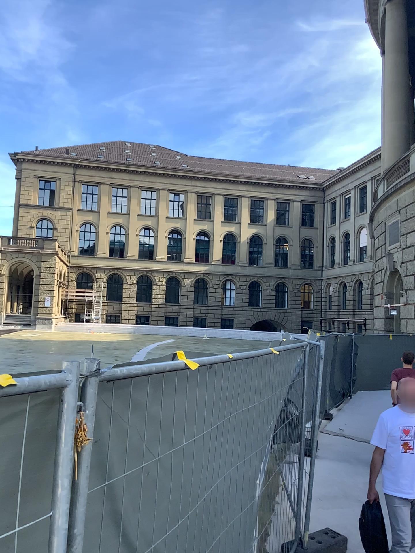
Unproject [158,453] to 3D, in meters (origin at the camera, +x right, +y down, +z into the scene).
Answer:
(-0.20, 0.75, 1.89)

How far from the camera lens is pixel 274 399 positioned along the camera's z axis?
322 centimetres

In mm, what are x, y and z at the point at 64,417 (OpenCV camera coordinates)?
(-345, 356, 1119)

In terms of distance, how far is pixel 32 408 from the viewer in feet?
3.63

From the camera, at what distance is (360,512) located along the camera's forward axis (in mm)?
3781

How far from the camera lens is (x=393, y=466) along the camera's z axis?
143 inches

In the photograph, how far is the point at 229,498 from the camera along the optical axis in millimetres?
2902

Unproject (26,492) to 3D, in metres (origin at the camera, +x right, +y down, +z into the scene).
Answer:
(-0.48, 0.59, 1.22)

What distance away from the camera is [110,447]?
1.45 meters

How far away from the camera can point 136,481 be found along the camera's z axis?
6.07 feet

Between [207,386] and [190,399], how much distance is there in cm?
15

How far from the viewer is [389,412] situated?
3.69 meters

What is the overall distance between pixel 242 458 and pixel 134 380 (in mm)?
1519

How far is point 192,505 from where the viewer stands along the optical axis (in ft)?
7.46
